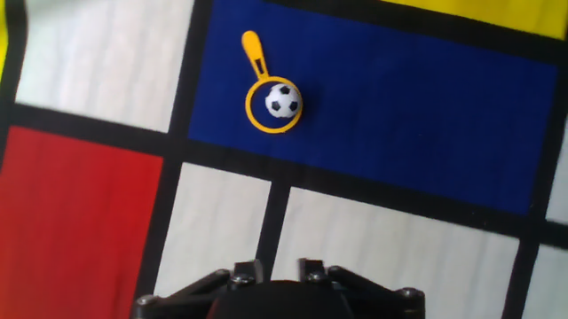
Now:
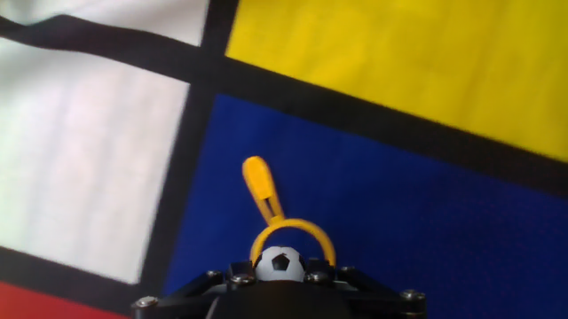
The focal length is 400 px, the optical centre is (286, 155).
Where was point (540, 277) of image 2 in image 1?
[455, 100]
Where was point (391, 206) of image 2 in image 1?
[344, 59]
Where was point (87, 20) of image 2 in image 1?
out of view
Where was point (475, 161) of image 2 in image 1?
[400, 21]
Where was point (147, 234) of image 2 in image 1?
[175, 94]
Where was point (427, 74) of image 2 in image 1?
out of view
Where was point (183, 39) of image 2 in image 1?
out of view
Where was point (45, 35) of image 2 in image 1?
out of view
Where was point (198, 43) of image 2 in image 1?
out of view
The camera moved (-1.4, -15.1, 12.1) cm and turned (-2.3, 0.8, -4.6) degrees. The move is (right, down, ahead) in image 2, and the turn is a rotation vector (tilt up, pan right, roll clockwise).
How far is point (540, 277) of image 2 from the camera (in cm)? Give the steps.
Match in image 1: (455, 100)
Lens distortion: small
Corrected for the turn = (455, 100) rotated by (2.3, -0.8, 4.6) degrees = (454, 97)
Parallax in y = 97 - 277 = -180 px
Pixels from centre = 97 - 155 = -58 px
Depth = (focal length × move down - pixels from centre × move ahead) / parallax = (400 × (-15.1) - (-58) × 12.1) / (-180) = (-6040 - (-701.8)) / (-180) = -5338.2 / (-180) = 29.7 cm
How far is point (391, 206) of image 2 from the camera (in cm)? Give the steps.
Match in image 1: (344, 59)
Lens distortion: small
Corrected for the turn = (344, 59) rotated by (2.3, -0.8, 4.6) degrees = (347, 47)
Parallax in y = 47 - 206 = -159 px
Pixels from centre = 47 - 155 = -108 px
Depth = (focal length × move down - pixels from centre × move ahead) / parallax = (400 × (-15.1) - (-108) × 12.1) / (-159) = (-6040 - (-1306.8)) / (-159) = -4733.2 / (-159) = 29.8 cm
